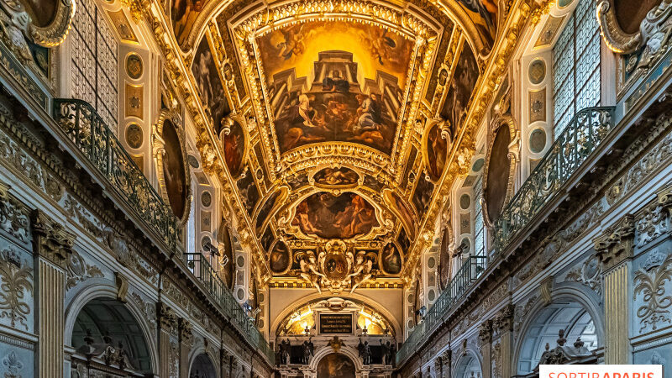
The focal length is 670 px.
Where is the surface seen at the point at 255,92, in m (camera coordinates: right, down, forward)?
(-2.63, -3.15, 21.95)

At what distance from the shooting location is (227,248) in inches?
929

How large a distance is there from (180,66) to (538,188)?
8373 mm

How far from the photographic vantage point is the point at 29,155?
748 cm

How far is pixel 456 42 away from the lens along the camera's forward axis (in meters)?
17.4

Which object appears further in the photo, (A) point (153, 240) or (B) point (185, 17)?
(B) point (185, 17)

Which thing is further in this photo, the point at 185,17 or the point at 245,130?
the point at 245,130

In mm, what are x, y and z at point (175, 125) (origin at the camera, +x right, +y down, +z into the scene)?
(-3604, -1428, 15078)

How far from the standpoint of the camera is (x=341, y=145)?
97.3 ft

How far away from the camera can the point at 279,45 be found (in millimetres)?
21078

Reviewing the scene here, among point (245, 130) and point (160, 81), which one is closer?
point (160, 81)

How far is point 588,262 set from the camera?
31.4 ft

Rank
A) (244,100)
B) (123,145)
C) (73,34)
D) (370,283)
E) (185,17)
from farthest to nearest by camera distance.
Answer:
(370,283)
(244,100)
(185,17)
(123,145)
(73,34)

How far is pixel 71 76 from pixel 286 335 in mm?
29850

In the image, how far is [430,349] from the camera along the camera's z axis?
25719 mm

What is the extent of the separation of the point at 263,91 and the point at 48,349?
51.4 feet

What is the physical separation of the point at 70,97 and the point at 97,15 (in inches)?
111

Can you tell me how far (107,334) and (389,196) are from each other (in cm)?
2099

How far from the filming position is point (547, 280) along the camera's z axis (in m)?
11.3

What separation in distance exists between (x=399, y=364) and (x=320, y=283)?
642cm

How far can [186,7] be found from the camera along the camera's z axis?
1543 cm

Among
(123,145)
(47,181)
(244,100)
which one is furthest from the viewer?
(244,100)

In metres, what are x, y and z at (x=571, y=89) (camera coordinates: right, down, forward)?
(4.26, -1.80, 12.10)
